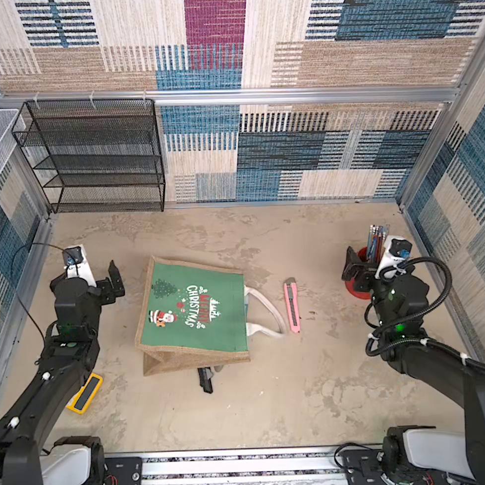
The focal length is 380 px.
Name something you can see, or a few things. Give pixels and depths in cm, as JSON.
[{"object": "black wire mesh shelf", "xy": [73, 153], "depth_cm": 113.0}]
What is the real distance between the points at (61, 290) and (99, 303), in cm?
11.4
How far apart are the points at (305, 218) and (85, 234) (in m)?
0.693
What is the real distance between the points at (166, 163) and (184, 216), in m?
0.174
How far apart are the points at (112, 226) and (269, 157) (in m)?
0.531
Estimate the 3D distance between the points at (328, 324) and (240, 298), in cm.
24.4
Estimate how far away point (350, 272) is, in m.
0.810
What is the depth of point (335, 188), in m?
1.245
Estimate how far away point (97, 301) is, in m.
0.748
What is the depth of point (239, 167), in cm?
117.5
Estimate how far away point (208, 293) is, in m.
0.919
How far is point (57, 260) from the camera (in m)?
1.110
